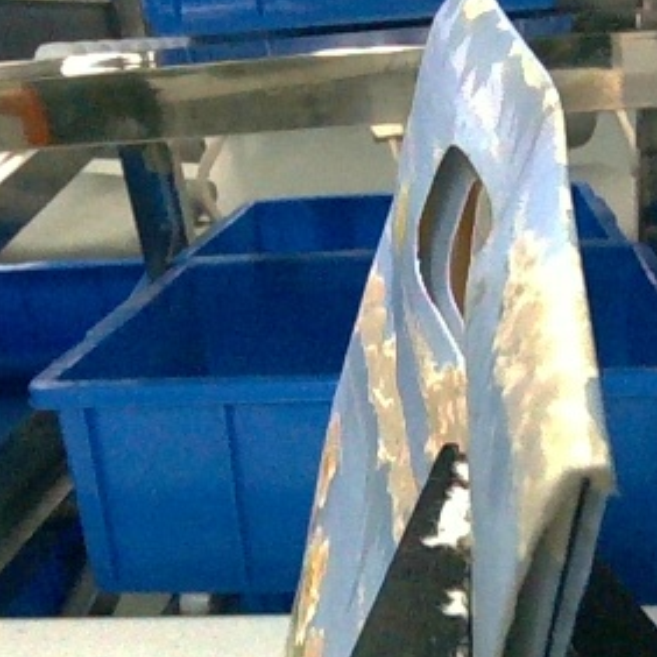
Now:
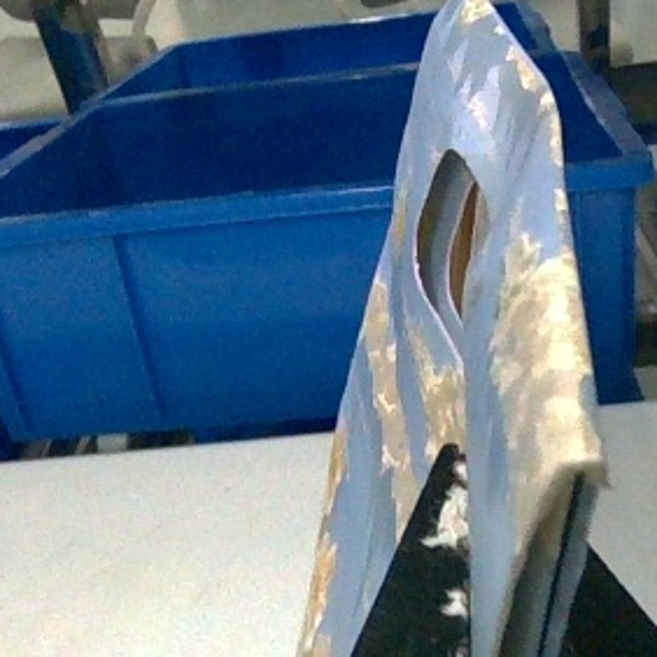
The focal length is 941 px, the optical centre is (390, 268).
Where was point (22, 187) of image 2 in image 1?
[125, 347]
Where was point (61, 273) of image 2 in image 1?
[172, 435]
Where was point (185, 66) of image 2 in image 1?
[261, 225]
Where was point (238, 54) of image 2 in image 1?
[314, 215]
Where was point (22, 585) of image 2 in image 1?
out of view
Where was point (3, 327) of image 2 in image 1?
[108, 481]
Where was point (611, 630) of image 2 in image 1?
on the gripper
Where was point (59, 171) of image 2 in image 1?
[157, 326]
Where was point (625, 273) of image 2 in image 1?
out of view
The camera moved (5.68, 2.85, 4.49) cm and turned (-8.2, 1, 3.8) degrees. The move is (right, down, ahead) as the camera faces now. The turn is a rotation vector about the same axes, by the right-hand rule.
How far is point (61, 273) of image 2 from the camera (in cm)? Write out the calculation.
In image 1: (172, 435)
Lens distortion: small
With the camera's turn undone = (172, 435) rotated by (8.2, -1, -3.8) degrees = (165, 313)
Shift in x = 165 - 61 = 104 px
Pixels from centre = 165 - 390 = -225 px
Depth = (focal length × move right - pixels from centre × move ahead) / shift = (941 × 5.68 - (-225) × 4.49) / 104 = (5344.88 - (-1010.25)) / 104 = 6355.13 / 104 = 61.1 cm
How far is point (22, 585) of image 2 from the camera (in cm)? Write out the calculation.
In image 1: out of view, so can't triangulate
Depth by eye ≈ 49.8 cm
